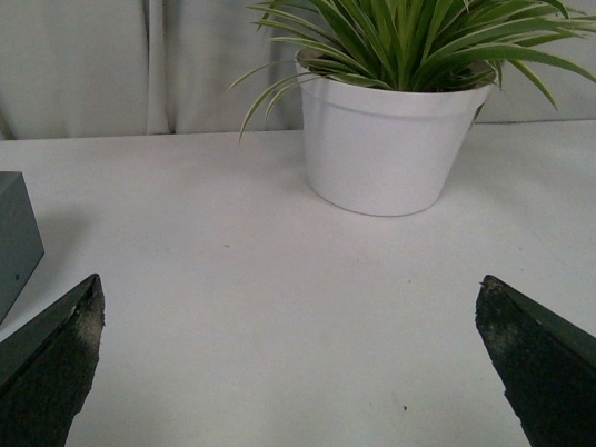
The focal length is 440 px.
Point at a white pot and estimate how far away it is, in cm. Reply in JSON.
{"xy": [381, 147], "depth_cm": 39.4}
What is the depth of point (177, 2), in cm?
51.0
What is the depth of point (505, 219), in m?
0.44
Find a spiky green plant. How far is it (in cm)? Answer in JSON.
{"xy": [404, 1], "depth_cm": 35.8}
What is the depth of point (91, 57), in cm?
53.3
